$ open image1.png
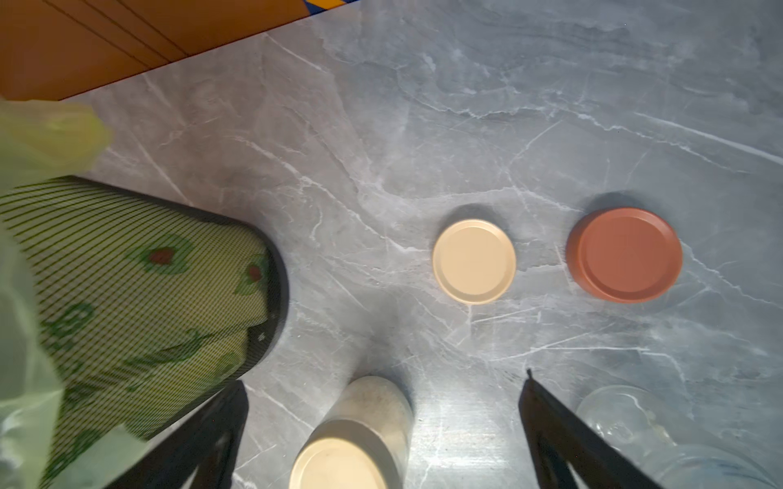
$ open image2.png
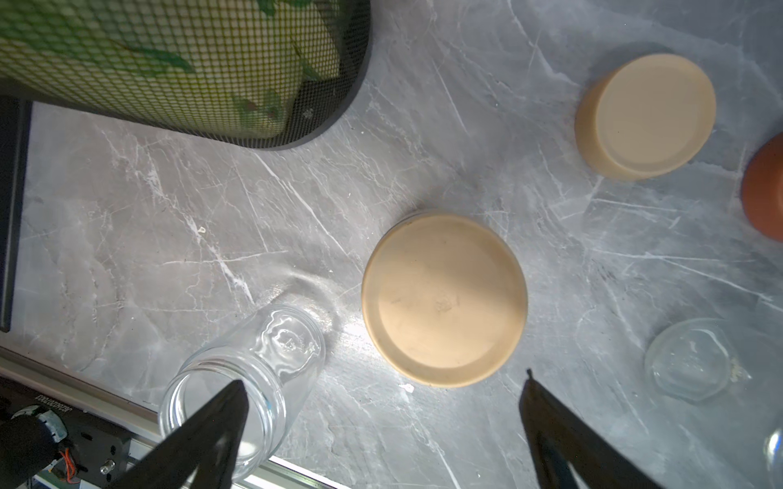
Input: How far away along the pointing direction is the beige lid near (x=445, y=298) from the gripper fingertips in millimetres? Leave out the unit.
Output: 48
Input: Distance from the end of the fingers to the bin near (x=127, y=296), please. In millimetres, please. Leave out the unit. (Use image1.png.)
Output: 178
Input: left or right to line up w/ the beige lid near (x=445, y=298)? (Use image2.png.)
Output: right
